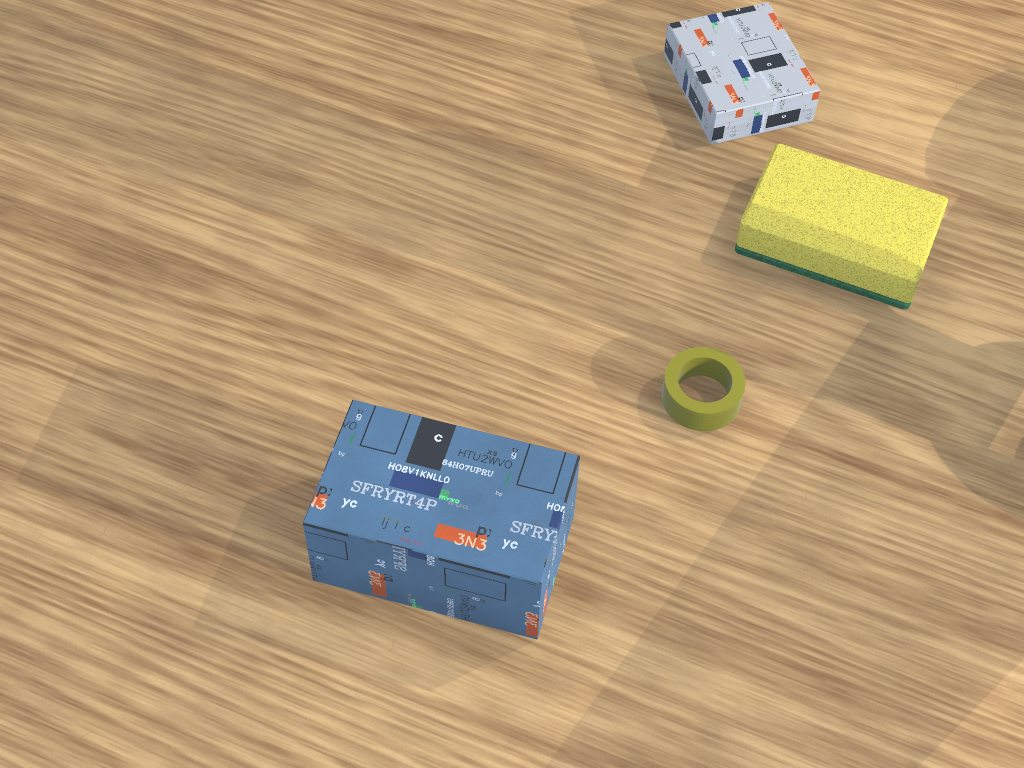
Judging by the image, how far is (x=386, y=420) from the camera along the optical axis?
34.30 inches

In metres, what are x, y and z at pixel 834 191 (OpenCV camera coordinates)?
(0.202, -0.120, 1.015)

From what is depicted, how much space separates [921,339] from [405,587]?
1.175 feet

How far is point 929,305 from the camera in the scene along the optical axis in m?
1.01

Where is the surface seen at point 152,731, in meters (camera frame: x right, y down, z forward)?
(-0.186, 0.180, 0.839)

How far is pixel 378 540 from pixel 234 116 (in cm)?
38.0

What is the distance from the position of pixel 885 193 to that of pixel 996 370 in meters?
0.13

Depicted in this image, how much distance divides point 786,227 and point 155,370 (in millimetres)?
392

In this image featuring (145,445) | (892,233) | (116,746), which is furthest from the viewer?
(892,233)

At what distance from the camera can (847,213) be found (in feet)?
3.30

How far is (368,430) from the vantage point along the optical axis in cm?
86.7

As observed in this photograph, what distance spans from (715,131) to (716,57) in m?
0.05

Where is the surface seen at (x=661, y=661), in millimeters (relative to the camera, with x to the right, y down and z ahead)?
(80, 148, 867)

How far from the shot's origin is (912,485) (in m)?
0.93

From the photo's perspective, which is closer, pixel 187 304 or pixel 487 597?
pixel 487 597

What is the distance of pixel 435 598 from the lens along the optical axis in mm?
866

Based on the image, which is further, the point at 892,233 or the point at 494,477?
the point at 892,233

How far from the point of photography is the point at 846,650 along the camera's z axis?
34.37 inches

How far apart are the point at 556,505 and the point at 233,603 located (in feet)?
0.61

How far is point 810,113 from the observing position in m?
1.08

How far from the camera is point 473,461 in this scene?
2.814ft

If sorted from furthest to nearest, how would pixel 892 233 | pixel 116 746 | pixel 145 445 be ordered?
pixel 892 233, pixel 145 445, pixel 116 746
